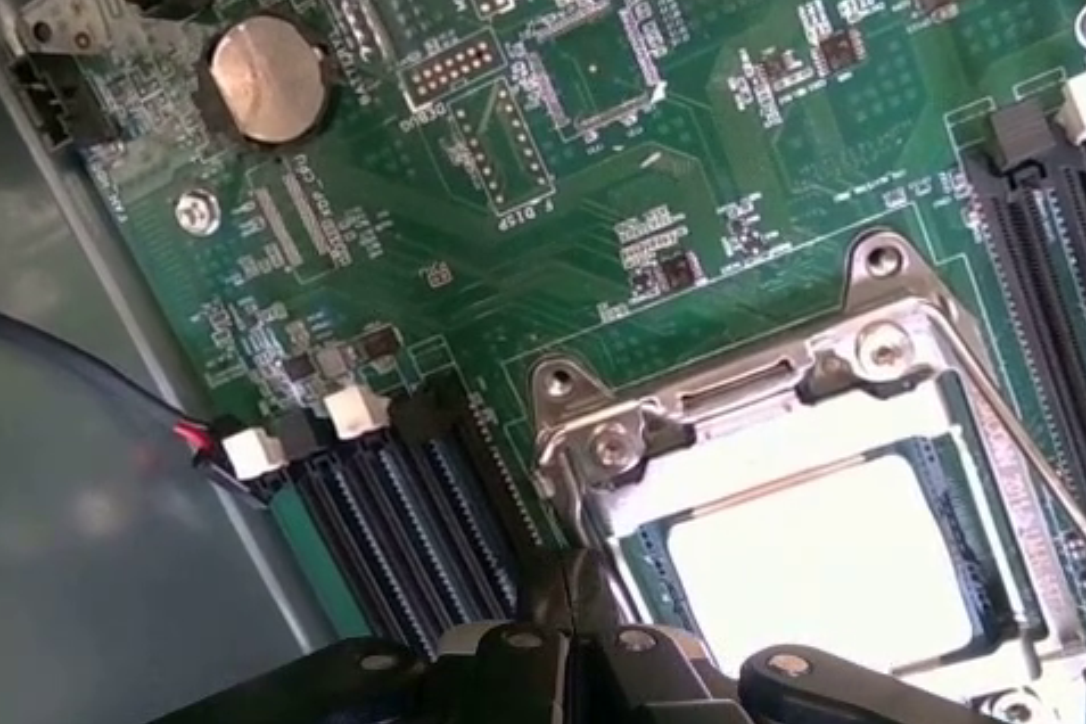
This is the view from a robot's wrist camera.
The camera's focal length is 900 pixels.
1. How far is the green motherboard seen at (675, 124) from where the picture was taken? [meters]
Depth: 0.143 meters.
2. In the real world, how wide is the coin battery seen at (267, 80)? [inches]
About 0.8 inches, judging by the image.
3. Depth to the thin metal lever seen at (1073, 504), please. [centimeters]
The depth is 12.6 centimeters.
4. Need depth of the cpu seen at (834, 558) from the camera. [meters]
Close to 0.150 meters.
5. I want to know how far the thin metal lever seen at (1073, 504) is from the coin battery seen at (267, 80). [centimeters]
I get 13.8 centimeters.
